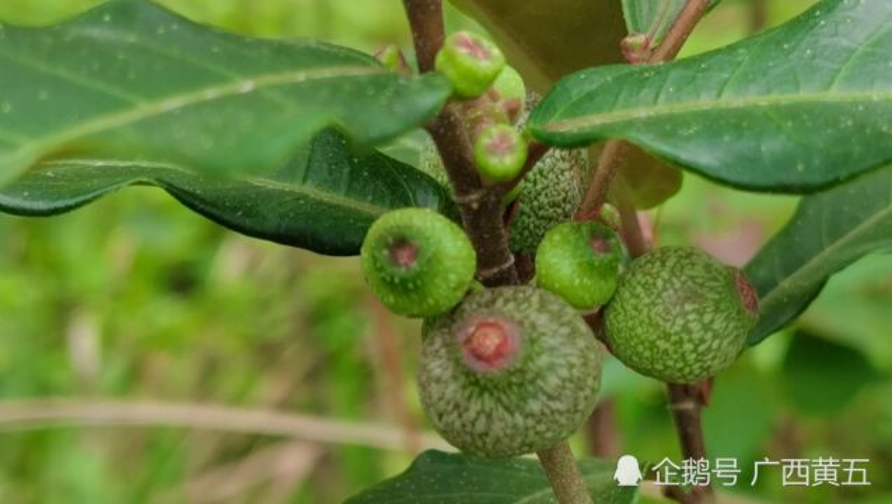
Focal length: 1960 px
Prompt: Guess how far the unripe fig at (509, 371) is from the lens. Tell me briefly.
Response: About 16.8 cm.

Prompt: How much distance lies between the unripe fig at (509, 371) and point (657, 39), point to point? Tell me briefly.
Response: About 4.8 cm, straight-line.

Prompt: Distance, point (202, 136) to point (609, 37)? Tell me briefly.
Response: I'd say 7.3 cm.

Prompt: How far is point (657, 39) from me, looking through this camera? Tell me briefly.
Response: Somewhere near 20.0 cm.

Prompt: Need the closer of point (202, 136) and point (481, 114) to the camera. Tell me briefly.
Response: Point (202, 136) is in front.

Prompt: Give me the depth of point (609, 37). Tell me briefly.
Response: 20.8 cm or so.

